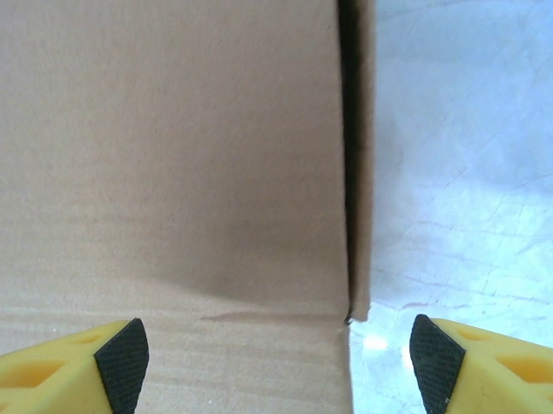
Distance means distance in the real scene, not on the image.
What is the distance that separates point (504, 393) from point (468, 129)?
11.1cm

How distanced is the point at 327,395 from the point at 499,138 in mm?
142

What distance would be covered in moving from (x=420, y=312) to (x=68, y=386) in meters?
0.142

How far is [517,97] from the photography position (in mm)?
134

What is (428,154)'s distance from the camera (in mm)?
144

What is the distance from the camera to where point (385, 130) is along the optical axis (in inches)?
5.77

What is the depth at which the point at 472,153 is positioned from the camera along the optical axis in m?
0.140

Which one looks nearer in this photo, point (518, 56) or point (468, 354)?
point (468, 354)

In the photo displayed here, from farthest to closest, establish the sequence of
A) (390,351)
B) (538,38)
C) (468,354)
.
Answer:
(390,351) > (538,38) > (468,354)

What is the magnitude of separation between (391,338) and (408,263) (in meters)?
0.038

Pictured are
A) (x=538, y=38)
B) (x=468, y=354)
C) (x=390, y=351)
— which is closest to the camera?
(x=468, y=354)

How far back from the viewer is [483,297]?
0.489ft

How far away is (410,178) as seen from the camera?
0.484ft

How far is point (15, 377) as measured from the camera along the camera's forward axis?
6.6 centimetres

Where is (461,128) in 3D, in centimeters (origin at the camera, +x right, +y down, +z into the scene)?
(7.5, -3.2, 14.0)

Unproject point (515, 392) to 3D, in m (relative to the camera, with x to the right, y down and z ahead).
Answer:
(0.039, 0.030, 0.055)

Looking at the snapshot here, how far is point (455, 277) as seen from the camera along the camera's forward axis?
0.493 feet

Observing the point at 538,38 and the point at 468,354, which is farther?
the point at 538,38

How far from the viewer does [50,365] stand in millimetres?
68

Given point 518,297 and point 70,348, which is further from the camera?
point 518,297

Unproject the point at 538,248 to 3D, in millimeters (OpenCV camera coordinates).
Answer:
(108, 17, 141)

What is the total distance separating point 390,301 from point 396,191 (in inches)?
2.02
